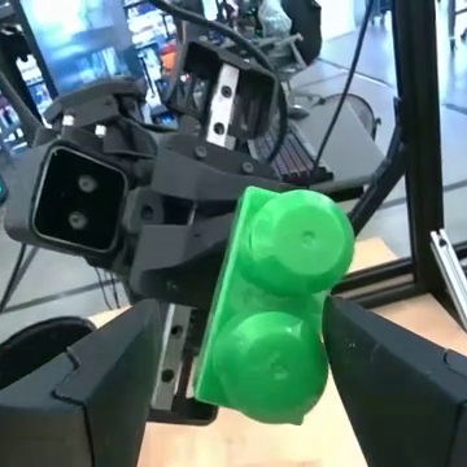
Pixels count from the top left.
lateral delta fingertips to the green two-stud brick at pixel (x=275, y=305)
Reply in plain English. I'd say 0.009 m right.
